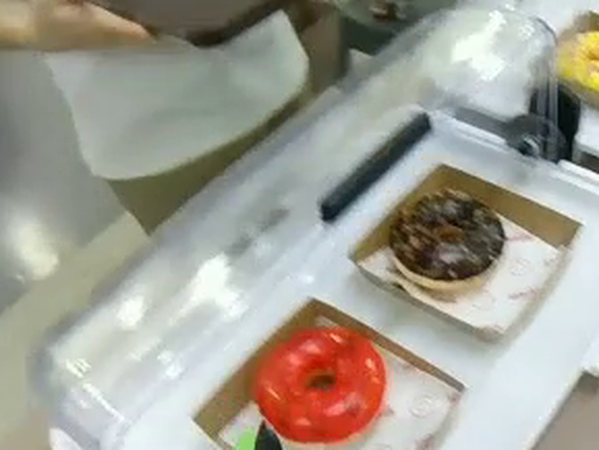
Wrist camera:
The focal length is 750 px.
In this image, the depth of point 454,90 is roughly 450mm.
The photo places point 498,148 at a depth of 654mm.
The estimated depth of point 34,127 from the camera is 2429mm.
